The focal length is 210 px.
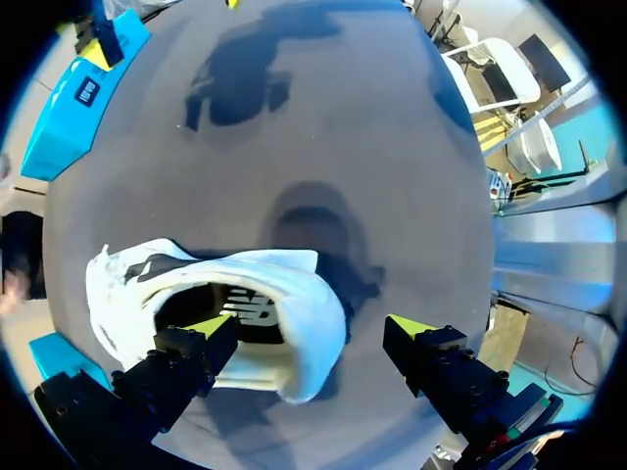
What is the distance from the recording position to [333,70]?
19.4 centimetres

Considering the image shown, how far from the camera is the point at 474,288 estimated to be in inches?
7.57

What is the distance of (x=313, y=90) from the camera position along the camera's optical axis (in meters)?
0.192

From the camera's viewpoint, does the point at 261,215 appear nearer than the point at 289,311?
No

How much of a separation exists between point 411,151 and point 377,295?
0.519ft

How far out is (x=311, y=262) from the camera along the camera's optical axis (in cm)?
17.1

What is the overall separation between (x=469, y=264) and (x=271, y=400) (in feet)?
0.924

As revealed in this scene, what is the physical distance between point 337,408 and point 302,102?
13.98 inches

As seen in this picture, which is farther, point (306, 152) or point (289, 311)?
point (306, 152)

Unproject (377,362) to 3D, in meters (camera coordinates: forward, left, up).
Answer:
(0.187, -0.071, -0.133)

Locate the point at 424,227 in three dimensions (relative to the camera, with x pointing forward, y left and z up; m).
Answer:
(0.192, -0.117, 0.013)

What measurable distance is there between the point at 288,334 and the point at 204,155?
19.9 cm

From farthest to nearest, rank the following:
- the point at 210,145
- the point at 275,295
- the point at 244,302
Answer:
the point at 210,145, the point at 244,302, the point at 275,295

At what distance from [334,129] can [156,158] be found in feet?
0.698

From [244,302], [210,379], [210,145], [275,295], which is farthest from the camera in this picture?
[210,145]

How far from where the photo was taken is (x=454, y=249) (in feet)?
0.631

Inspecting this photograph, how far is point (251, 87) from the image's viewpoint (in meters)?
0.190

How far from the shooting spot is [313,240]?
18.8 centimetres

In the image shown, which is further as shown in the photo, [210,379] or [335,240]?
[335,240]

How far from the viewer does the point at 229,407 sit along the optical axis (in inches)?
7.10

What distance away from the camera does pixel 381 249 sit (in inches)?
7.48

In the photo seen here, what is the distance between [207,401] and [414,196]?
351 millimetres

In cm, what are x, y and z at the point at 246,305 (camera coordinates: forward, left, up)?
(14.4, 4.9, -4.9)
